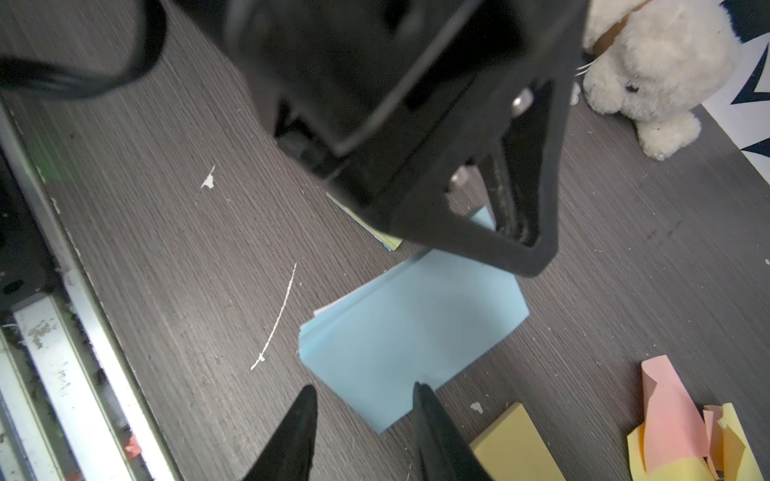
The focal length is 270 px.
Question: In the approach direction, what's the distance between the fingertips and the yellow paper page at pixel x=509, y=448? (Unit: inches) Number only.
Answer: 2

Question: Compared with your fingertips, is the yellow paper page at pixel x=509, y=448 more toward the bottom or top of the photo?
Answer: Bottom

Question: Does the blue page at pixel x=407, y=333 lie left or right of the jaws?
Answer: right

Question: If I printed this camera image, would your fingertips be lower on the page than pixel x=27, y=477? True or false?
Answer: False

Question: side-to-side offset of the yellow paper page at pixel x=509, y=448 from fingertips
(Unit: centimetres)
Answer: right by 10

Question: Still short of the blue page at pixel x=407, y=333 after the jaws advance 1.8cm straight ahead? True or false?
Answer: False

